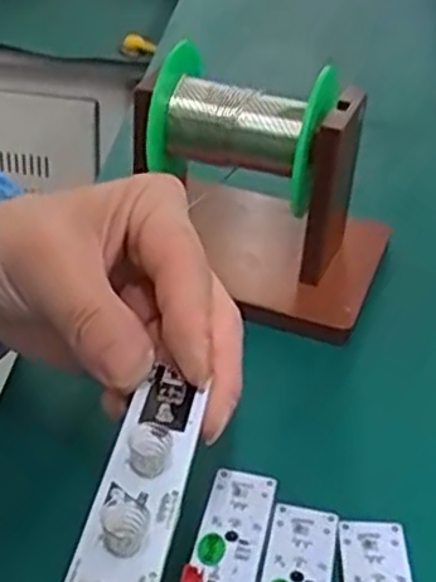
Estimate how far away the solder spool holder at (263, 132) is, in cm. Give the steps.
Edge pixels: (328, 64), (328, 343)
Real span ≈ 13.2 cm
Span in the image = 343 - 64 = 279 px
Focal length ≈ 830 px
Distance = focal length · real span / span in the image = 830 · 13.2 / 279 = 39.3 cm
